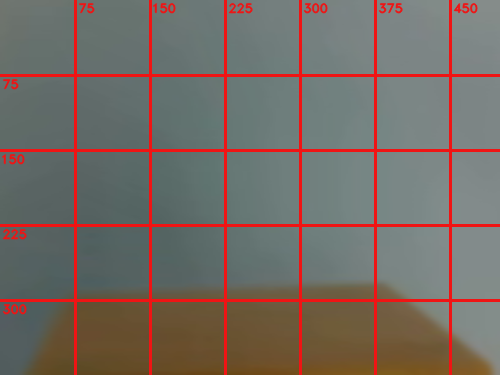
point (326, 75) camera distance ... 254 millimetres
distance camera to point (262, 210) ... 255 millimetres
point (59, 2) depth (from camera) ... 219 millimetres
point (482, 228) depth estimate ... 288 millimetres
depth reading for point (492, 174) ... 285 millimetres
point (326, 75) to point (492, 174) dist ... 61 millimetres
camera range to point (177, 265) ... 248 millimetres
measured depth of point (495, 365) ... 303 millimetres
